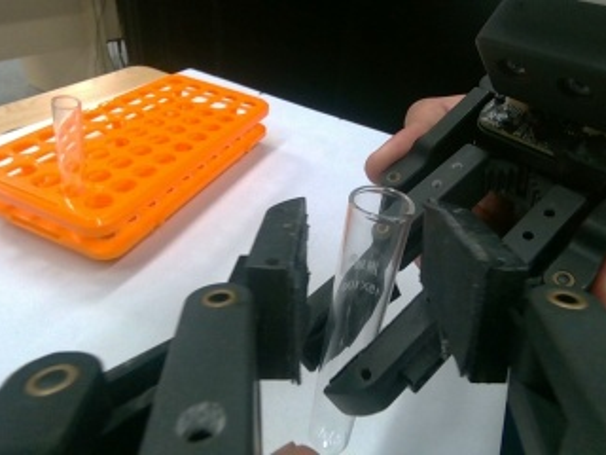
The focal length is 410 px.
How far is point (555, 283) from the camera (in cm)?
10.9
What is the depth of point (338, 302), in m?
0.112
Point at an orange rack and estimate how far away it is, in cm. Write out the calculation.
Position in the image: (177, 127)
Edges: (10, 221), (265, 115)
Size in pixels = √((265 - 10)² + (221 - 115)²) = 276 px
Physical size ≈ 23.5 cm
Depth = focal length · physical size / size in pixels = 410 · 23.5 / 276 = 34.9 cm
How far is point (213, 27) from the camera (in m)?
1.290
